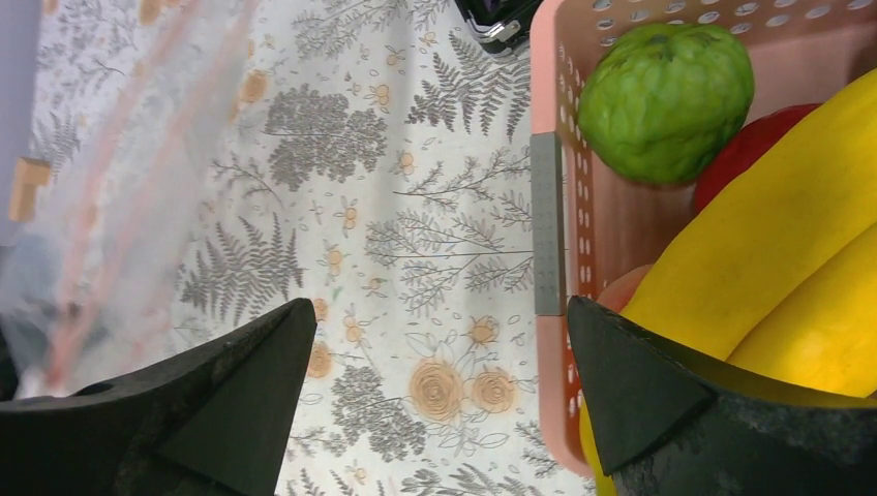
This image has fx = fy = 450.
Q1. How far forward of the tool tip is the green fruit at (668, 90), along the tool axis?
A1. Approx. 8.5 cm

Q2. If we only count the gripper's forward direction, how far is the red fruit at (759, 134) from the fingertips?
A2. Approx. 6.3 cm

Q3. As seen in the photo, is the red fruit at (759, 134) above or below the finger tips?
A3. Above

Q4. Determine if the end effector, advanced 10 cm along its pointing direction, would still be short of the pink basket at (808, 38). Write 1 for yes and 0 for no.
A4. 1

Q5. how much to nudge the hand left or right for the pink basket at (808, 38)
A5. 18.3 cm to the right

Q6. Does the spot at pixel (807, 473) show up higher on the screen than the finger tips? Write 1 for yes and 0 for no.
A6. 0

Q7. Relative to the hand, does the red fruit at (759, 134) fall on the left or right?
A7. Right

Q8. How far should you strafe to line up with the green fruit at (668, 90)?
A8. 9.2 cm to the right

